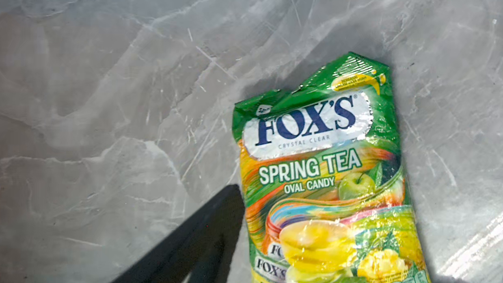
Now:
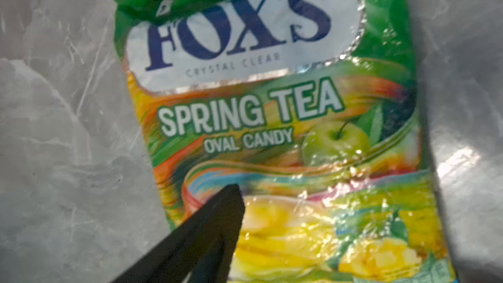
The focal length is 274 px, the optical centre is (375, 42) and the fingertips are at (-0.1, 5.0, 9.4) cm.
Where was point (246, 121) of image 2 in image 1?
[309, 173]
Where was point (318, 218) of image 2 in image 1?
[345, 235]
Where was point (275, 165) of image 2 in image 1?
[323, 199]
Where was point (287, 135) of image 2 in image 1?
[331, 181]
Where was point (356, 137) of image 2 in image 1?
[368, 182]
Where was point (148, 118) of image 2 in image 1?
[251, 173]
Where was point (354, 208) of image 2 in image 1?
[366, 228]
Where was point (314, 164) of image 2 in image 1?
[345, 199]
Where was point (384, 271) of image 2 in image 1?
[385, 274]
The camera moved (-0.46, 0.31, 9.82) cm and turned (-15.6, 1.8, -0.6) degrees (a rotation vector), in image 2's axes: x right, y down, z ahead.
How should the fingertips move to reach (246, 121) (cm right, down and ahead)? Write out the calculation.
In image 1: (309, 173)
Lens distortion: small
Without the rotation = (309, 173) rotated by (15.6, -1.8, 0.6) degrees = (305, 90)
Disparity in x = 305 − 246 = 59 px
Pixels from centre = 305 − 375 = -70 px
Depth = (focal length × move right − pixels from centre × move ahead) ÷ disparity = (274 × (-0.46) − (-70) × 9.82) ÷ 59 = (-126.04 − (-687.4)) ÷ 59 = 561.36 ÷ 59 = 9.5 cm
Right of the camera = (x − centre x) × depth ÷ focal length = (246 − 375) × 9.5 ÷ 274 = -4.5 cm
Down from the camera = (y − centre y) × depth ÷ focal length = (121 − 42) × 9.5 ÷ 274 = 2.7 cm
From the fingertips = (right, down, depth) − fingertips = (-4.5, 2.7, 9.5) − (-0.1, 5.0, 9.4) = (-4.4, -2.3, 0.1) cm
Would closing now pinch that exact spot? no
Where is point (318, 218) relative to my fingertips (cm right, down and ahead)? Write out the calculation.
In image 1: (345, 235)
Lens distortion: small, but non-square pixels can throw off triangulation
Depth by eye ≈ 10.2 cm
Right of the camera ≈ -2.1 cm
Down from the camera ≈ 6.1 cm
From the fingertips = (right, down, depth) − fingertips = (-2.1, 6.1, 10.2) − (-0.1, 5.0, 9.4) = (-2.0, 1.1, 0.8) cm
Would closing now pinch that exact spot? maybe
